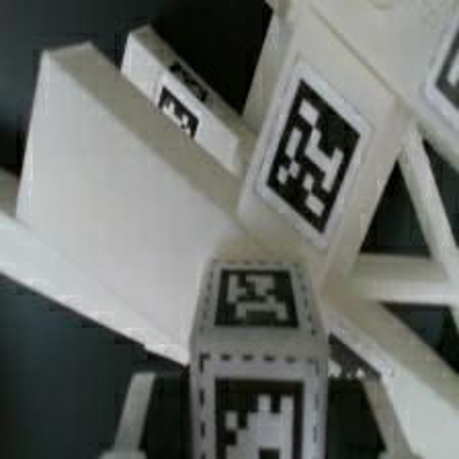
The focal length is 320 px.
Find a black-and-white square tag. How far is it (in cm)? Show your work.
Position in the image: (318, 144)
Opposite edges: (271, 142), (355, 170)
Apparent size = sqrt((355 - 271)^2 + (170 - 142)^2) = 89 px
Real size: about 2.5 cm
Distance = focal length * real size / apparent size = 320 * 2.5 / 89 = 9.0 cm
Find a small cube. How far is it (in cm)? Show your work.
Position in the image: (261, 347)
Opposite edges: (193, 359), (326, 359)
Apparent size = 326 - 193 = 133 px
Real size: about 2.8 cm
Distance = focal length * real size / apparent size = 320 * 2.8 / 133 = 6.7 cm
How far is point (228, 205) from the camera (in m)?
0.102
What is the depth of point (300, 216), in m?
0.099
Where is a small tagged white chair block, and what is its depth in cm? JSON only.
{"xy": [132, 199], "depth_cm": 9.7}
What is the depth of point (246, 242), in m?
0.099
